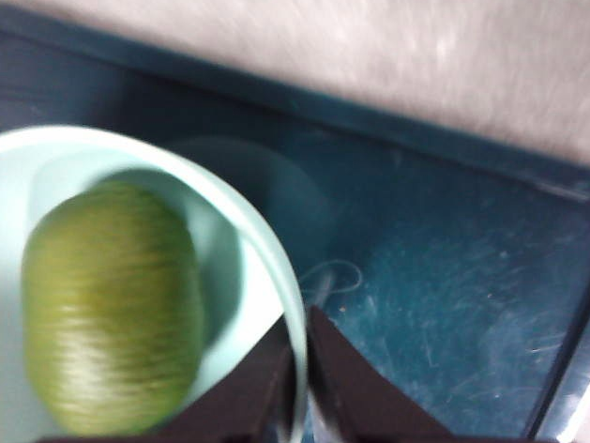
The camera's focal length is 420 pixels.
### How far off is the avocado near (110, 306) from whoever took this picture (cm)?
11.1

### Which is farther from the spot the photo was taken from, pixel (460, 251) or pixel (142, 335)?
pixel (460, 251)

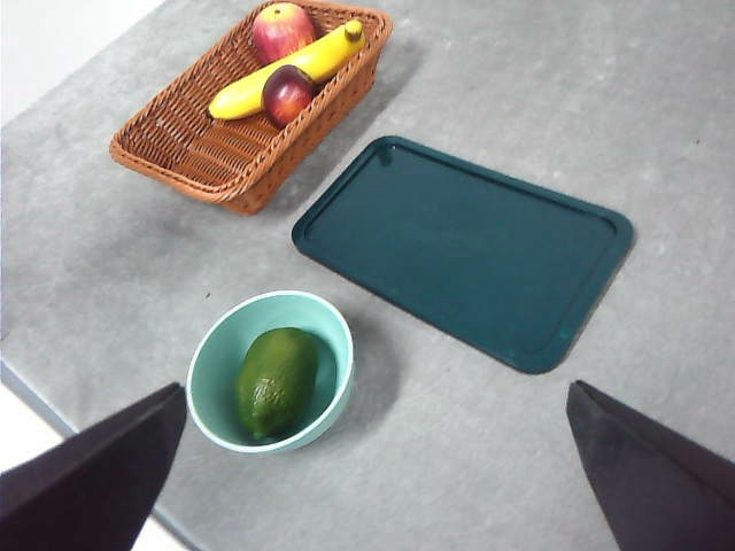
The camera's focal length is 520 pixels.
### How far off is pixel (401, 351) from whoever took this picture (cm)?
40.5

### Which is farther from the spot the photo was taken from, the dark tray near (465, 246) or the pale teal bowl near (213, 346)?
dark tray

